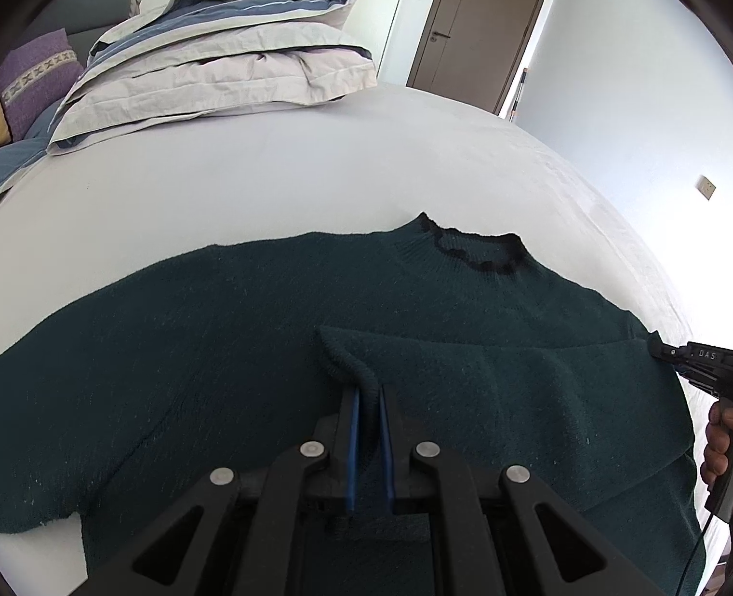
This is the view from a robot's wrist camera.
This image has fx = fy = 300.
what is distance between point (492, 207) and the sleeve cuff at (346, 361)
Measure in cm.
28.4 cm
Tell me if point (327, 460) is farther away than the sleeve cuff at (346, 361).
No
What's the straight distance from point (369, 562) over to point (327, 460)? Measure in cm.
5.9 cm
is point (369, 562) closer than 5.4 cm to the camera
No
